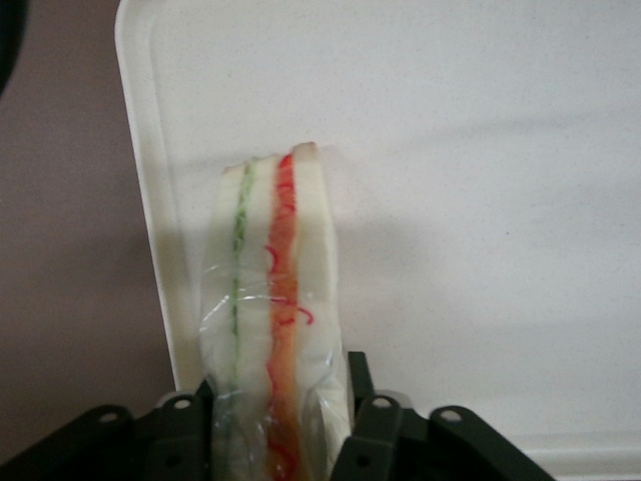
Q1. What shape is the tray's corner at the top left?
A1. Rounded

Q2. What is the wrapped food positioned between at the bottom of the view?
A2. The wrapped sandwich is between the two black gripper fingers.

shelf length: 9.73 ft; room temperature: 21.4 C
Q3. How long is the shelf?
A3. The shelf is 9.73 ft long.

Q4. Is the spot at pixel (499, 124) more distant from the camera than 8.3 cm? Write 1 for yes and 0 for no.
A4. 1

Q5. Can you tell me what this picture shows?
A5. A black gripper is at a plastic-wrapped sandwich with white bread and red and green fillings, over a pale tray on a brownish surface.

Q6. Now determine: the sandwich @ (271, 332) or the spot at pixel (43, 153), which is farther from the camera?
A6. spot at pixel (43, 153)

